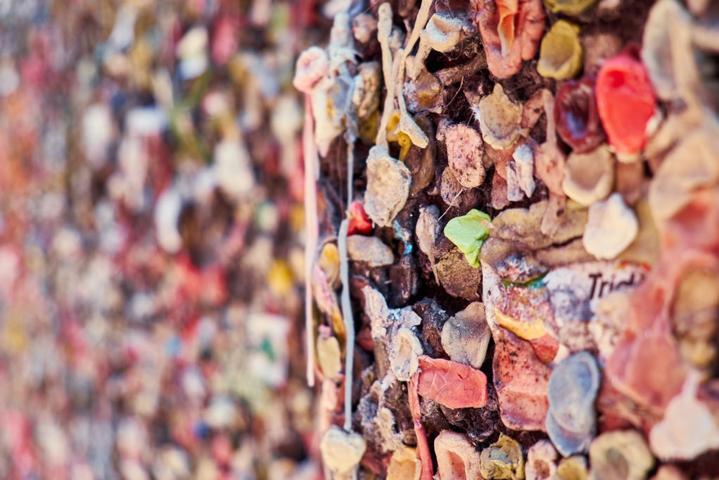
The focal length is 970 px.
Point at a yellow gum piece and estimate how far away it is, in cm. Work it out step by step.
Location: (520, 326)
Edges: (494, 316), (546, 334)
Apparent size = sqrt((546 - 494)^2 + (334 - 316)^2) = 55 px
True size ≈ 1.9 cm
Depth = focal length * true size / apparent size = 970 * 1.9 / 55 = 33.5 cm
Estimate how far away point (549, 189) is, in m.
0.323
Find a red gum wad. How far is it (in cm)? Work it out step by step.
Location: (625, 102)
Edges: (621, 53), (629, 153)
Apparent size = sqrt((629 - 621)^2 + (153 - 53)^2) = 100 px
True size ≈ 3.0 cm
Depth = focal length * true size / apparent size = 970 * 3.0 / 100 = 29.1 cm
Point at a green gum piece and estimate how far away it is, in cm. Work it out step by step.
Location: (469, 234)
Edges: (469, 211), (469, 264)
Apparent size = 264 - 211 = 53 px
True size ≈ 2.0 cm
Depth = focal length * true size / apparent size = 970 * 2.0 / 53 = 36.6 cm
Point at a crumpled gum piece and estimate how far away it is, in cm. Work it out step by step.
Location: (573, 403)
Edges: (566, 455), (578, 353)
Apparent size = sqrt((578 - 566)^2 + (455 - 353)^2) = 103 px
True size ≈ 3.3 cm
Depth = focal length * true size / apparent size = 970 * 3.3 / 103 = 31.1 cm
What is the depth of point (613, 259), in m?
0.302
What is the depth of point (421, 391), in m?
0.375
